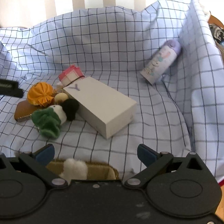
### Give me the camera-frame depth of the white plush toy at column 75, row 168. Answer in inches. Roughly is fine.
8 in from the camera.

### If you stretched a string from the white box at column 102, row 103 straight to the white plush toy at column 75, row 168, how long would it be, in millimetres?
It's about 141 mm.

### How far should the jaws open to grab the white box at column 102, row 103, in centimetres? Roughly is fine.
About 10 cm, judging by the image.

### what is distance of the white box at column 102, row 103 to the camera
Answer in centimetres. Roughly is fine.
About 27 cm from the camera.

